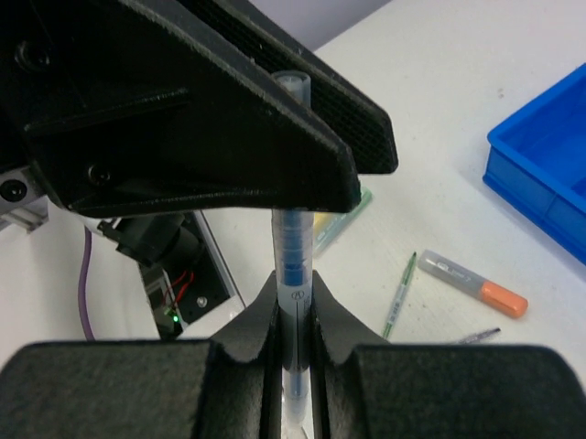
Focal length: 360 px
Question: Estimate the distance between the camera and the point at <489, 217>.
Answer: The depth is 42.9 centimetres.

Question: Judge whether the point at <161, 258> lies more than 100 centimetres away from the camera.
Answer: no

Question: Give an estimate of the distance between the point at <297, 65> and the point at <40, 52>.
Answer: ~5.6 centimetres

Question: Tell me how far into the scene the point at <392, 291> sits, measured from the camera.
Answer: Somewhere near 42.5 centimetres.

